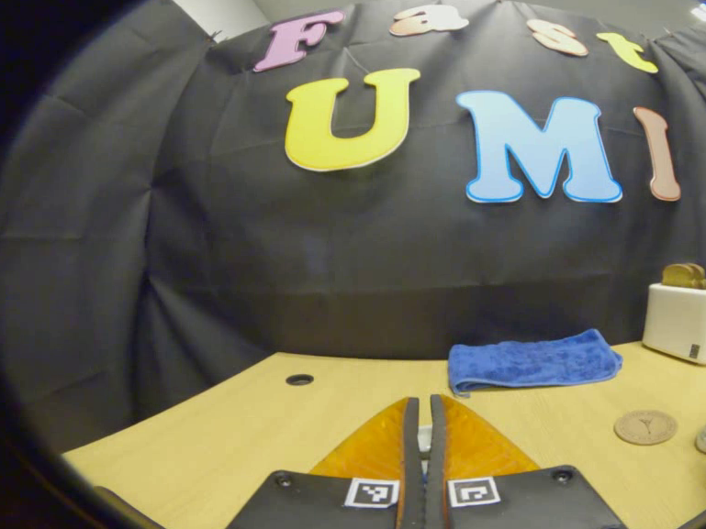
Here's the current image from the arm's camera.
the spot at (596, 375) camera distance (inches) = 14.4
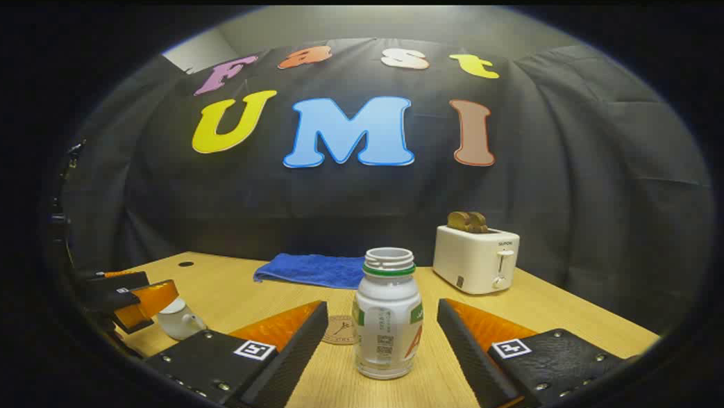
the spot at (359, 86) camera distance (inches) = 25.9
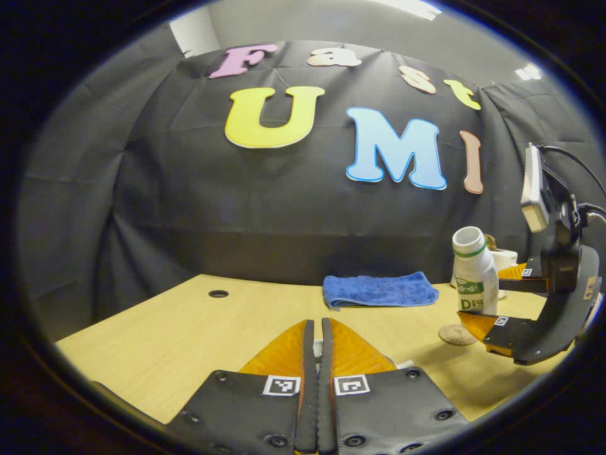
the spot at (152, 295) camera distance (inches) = 24.2
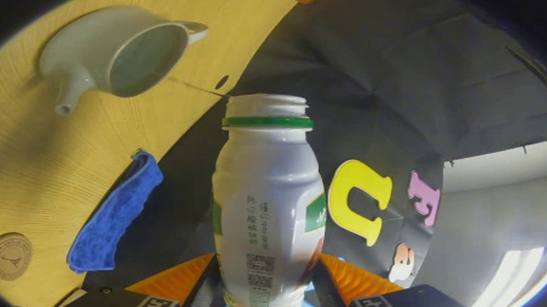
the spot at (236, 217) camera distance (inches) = 3.6
